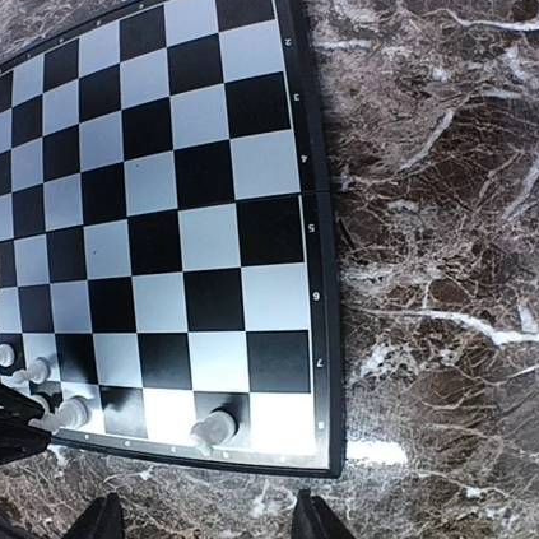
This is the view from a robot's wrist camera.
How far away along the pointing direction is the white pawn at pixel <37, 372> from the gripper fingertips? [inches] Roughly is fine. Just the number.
6
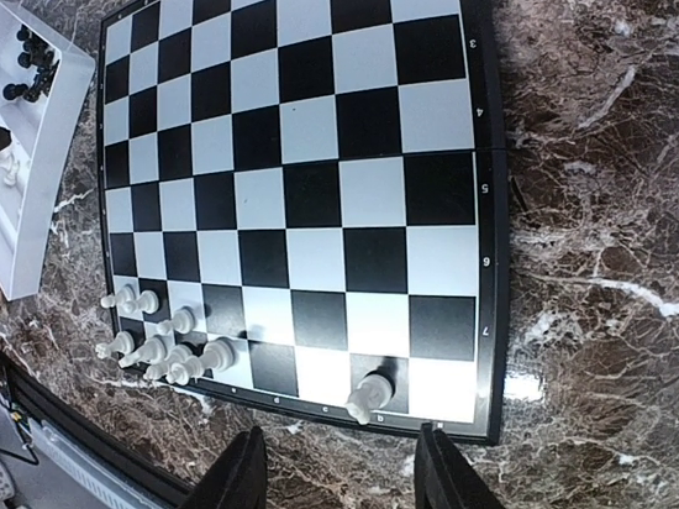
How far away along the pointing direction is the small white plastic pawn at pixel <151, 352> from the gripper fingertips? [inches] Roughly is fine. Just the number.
5
